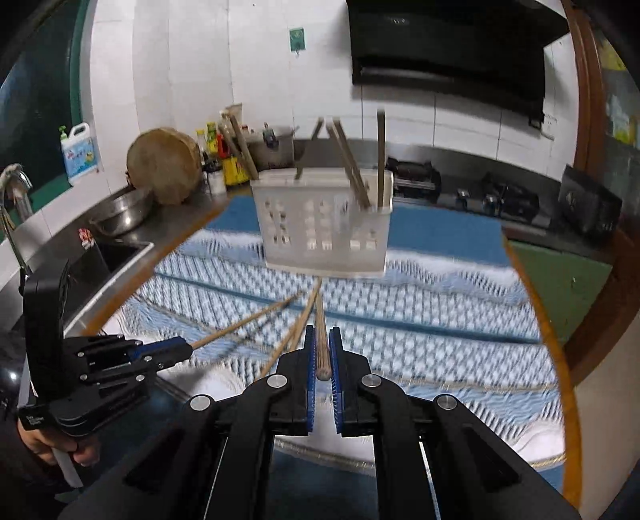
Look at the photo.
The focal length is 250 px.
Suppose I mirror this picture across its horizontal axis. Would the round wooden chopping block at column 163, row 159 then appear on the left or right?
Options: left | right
left
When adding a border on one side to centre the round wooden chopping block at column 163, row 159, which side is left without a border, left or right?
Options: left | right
right
